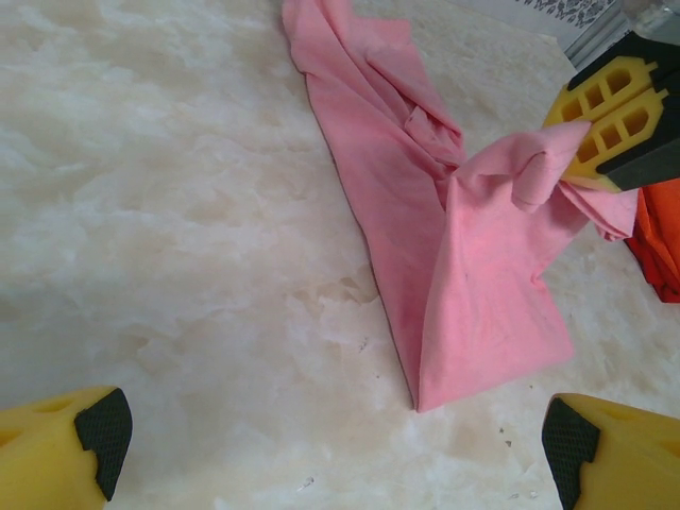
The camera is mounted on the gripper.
lens-to-point at [364, 218] distance: 30.6 centimetres
the point at [286, 423] camera range: 21.5 centimetres
closer one (the point at [157, 394], the point at [615, 329]): The point at [157, 394]
